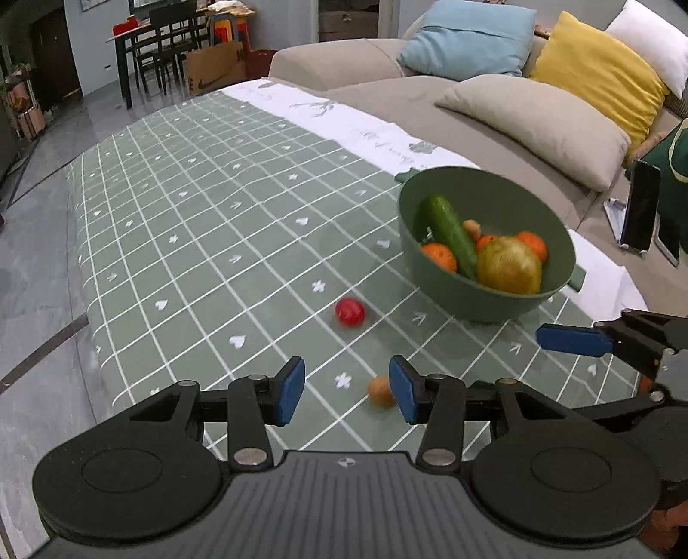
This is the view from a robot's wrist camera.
Where in the image can you see the cucumber? -> (449, 229)
Which of the point at (585, 313) or the green bowl is the shorter distance from the camera? Reply in plain English. -> Looking at the point at (585, 313) and the green bowl, what sits nearer the lens is the green bowl.
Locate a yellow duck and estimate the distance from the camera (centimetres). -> This image doesn't seem to have a yellow duck in it.
Are the camera and the small red fruit at (349, 311) more than 60 cm apart? -> no
Give the pixel coordinates of the large yellow-green fruit. -> (509, 265)
what depth is the point at (142, 72) at
A rough figure will do. Reply in plain English. -> The point at (142, 72) appears at a camera distance of 220 cm.
